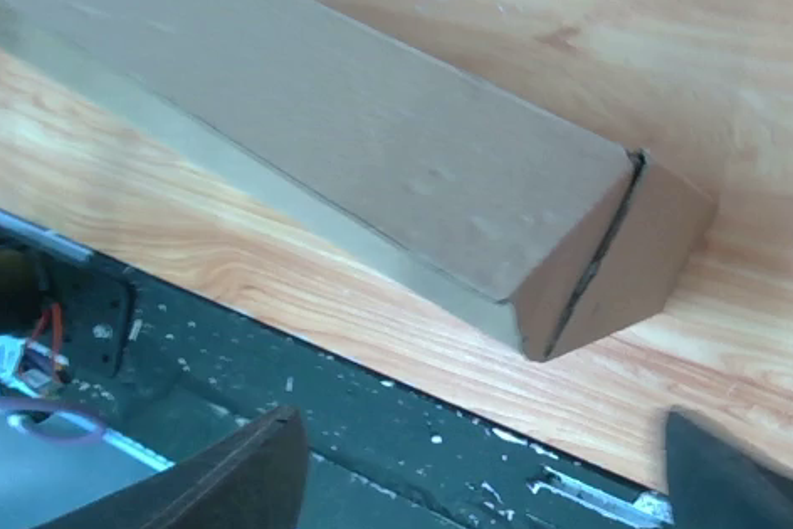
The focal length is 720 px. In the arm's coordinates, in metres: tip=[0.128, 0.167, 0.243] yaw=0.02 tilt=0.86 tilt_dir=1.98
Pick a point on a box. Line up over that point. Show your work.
Box: pixel (526, 220)
Spot straight below the gripper: (661, 332)
Error right in the image ≈ 0.009 m (measured in the arm's xy plane; from this camera angle, the point appears left of the landing spot)
Error up in the image ≈ 0.043 m
Image right, in the arm's axes = (cos(yaw), sin(yaw)) = (cos(0.02), sin(0.02)) = (1.000, 0.020)
Image up, in the arm's axes = (-sin(yaw), cos(yaw)) = (-0.020, 1.000)
Move = error right × image right + error up × image up = 0.009 × (1.000, 0.020) + 0.043 × (-0.020, 1.000) = (0.008, 0.043) m
Target = tip + move = (0.128, 0.167) + (0.008, 0.043) = (0.136, 0.210) m
Length of the move = √(0.008² + 0.043²) = 0.044 m
Already lined up (within 0.02 m)? 0.044 ≥ 0.02, so no
